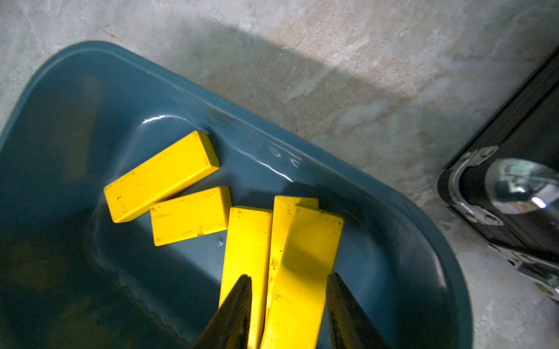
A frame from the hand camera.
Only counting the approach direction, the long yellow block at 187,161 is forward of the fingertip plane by 0.06 m.
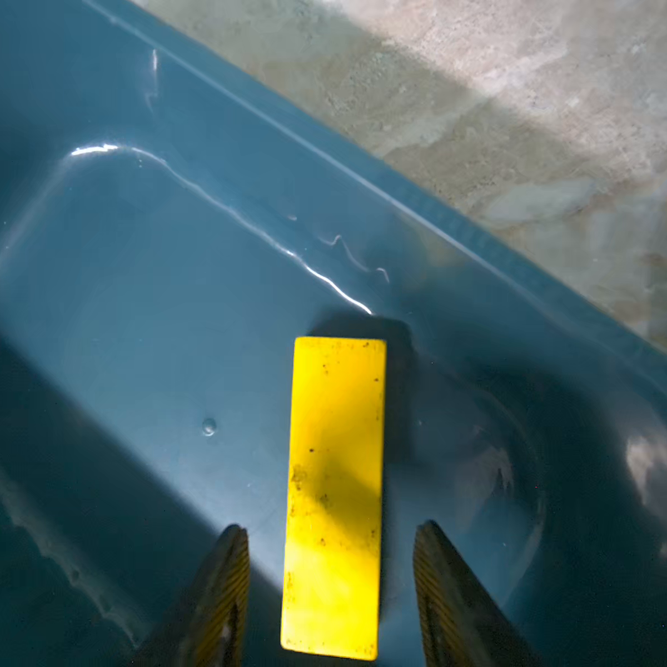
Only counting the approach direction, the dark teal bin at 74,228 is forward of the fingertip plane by 0.08 m.
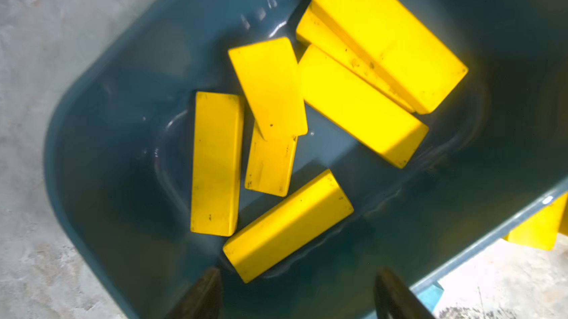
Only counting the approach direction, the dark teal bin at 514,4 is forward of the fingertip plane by 0.06 m.
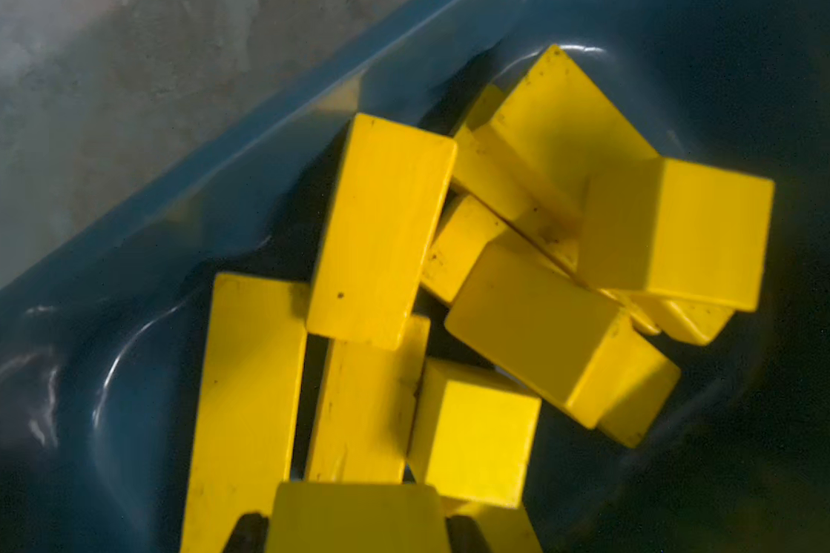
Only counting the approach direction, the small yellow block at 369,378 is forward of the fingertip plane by 0.05 m.
